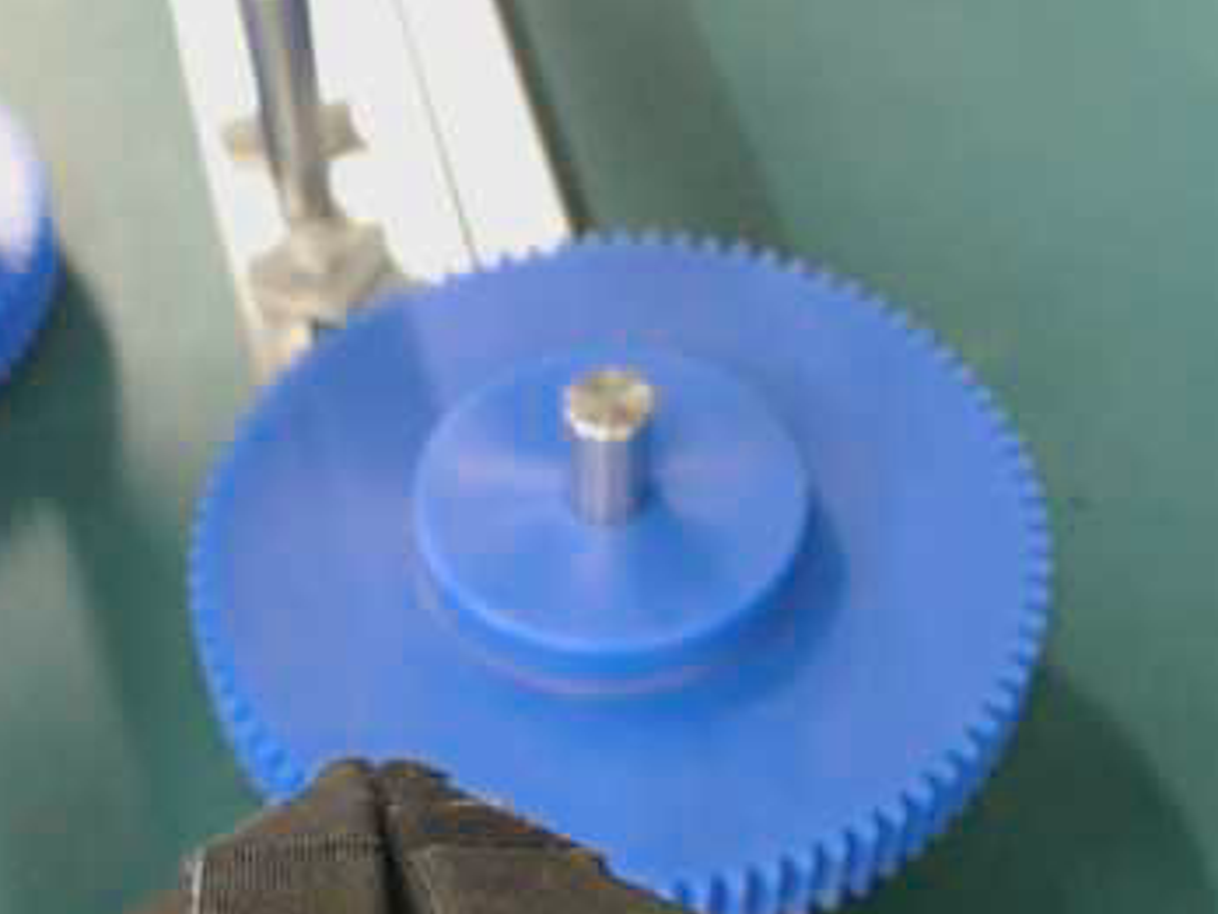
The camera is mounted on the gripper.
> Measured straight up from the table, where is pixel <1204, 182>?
Pixel <1204, 182> is 0.0 cm above the table.
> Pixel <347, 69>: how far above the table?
Measured up from the table, pixel <347, 69> is at 1.7 cm.
